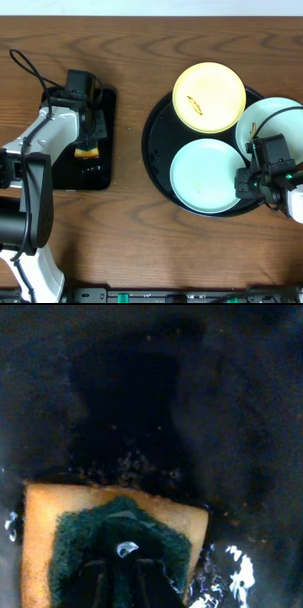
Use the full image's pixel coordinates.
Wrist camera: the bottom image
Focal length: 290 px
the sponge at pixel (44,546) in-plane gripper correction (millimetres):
left by 22; up by 14
